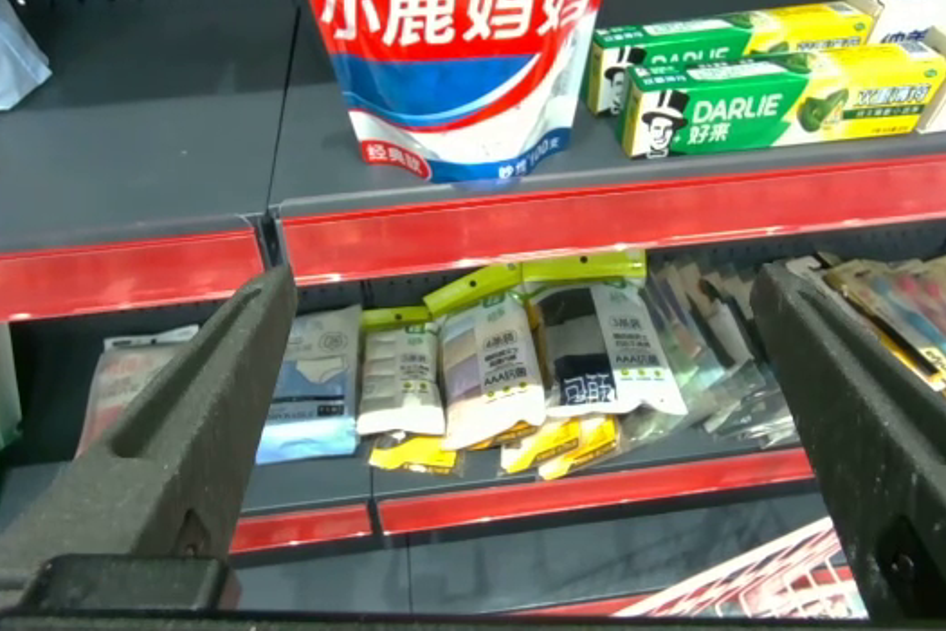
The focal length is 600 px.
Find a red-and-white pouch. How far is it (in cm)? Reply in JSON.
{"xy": [451, 64], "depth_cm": 27.9}
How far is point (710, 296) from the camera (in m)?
0.81
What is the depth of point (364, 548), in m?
0.71
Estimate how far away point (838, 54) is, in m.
0.36
